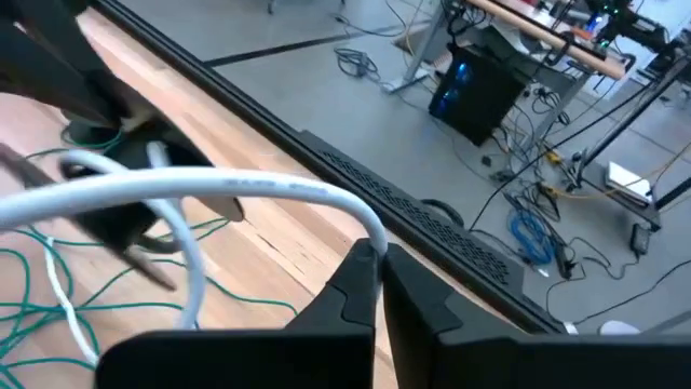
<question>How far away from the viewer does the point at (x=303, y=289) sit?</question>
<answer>34.4 centimeters.</answer>
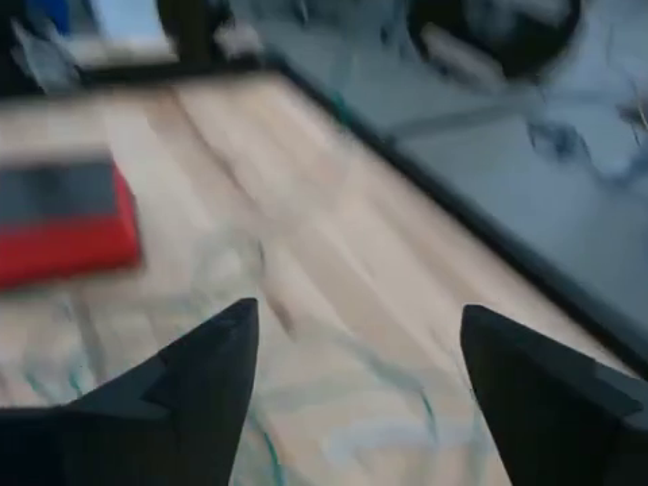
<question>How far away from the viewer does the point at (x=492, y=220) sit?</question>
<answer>44.4 centimeters.</answer>
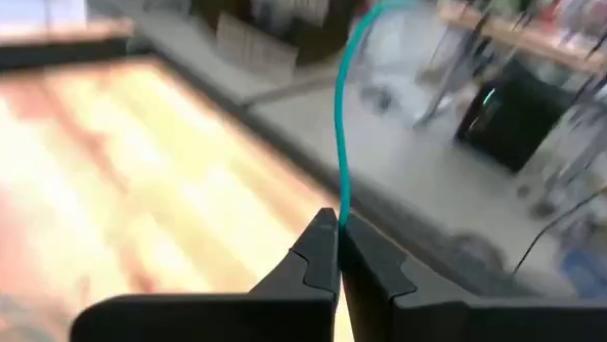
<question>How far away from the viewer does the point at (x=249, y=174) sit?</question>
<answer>41.3 centimeters.</answer>
